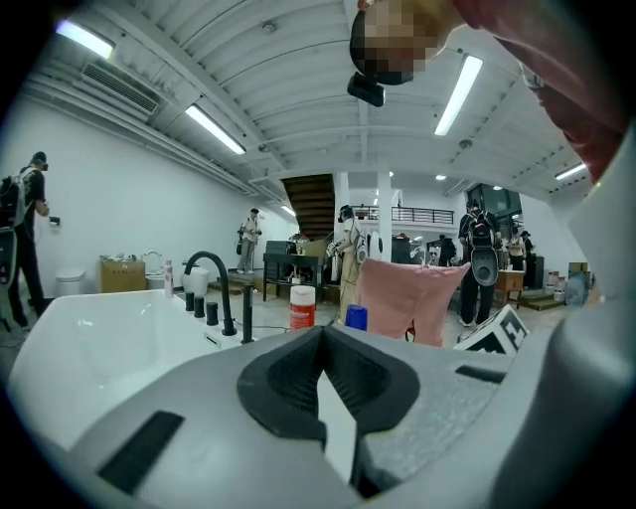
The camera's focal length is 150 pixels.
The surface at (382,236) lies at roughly 2.5 metres from the camera.
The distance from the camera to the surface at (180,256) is 2.3 metres.
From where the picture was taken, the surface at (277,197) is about 4.4 metres away.
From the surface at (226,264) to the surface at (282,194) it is 2.7 metres.
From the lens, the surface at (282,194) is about 4.5 metres away.
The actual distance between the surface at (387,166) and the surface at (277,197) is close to 3.2 metres.
